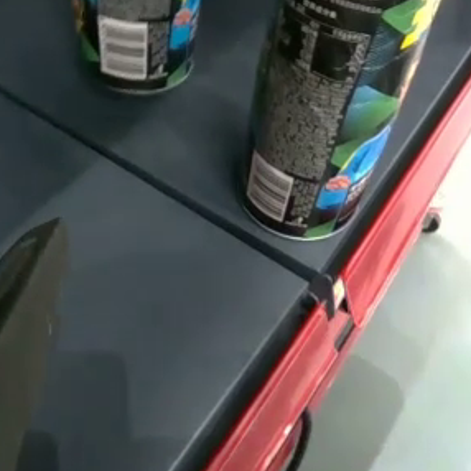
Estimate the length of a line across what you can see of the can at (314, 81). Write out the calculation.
True span ≈ 6.0 cm
Endpoints: (259, 66), (399, 106)
Span in pixels = √((399 - 259)² + (106 - 66)²) = 146 px
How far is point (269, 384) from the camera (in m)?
0.245
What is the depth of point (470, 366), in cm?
121.5
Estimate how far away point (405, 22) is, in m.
0.191
